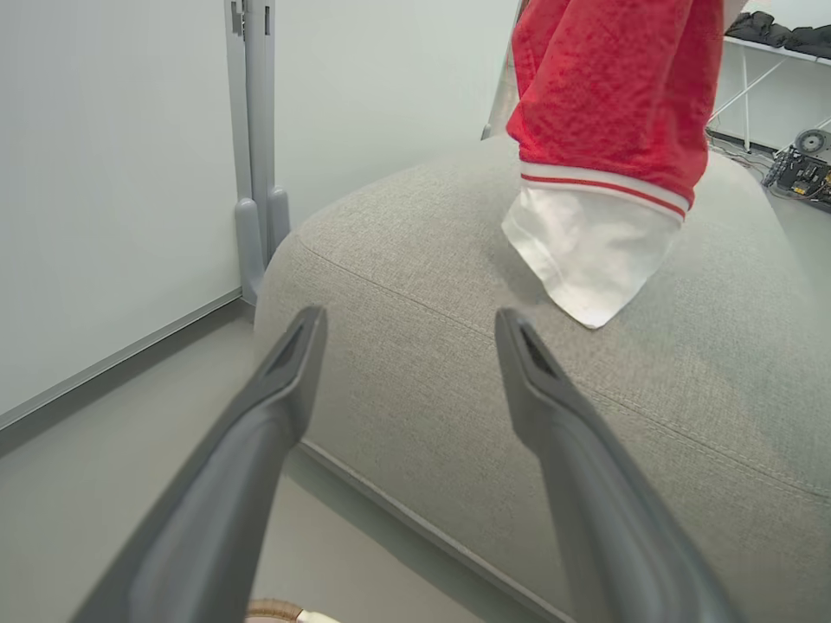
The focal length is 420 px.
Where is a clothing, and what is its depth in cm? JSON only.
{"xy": [615, 57], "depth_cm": 26.8}
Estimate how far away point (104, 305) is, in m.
0.54
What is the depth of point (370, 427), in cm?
39.3
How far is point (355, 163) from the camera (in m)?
0.89
